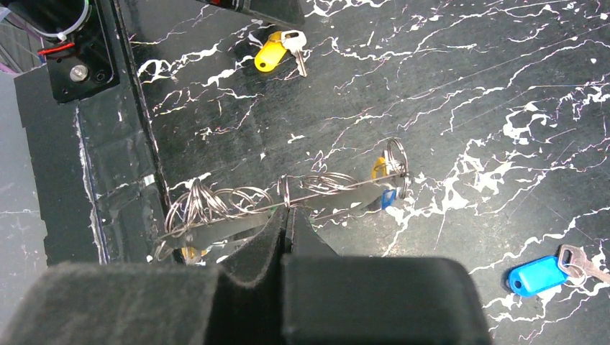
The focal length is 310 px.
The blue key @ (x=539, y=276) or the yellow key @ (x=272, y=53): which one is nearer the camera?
the blue key
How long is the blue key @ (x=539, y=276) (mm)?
41mm
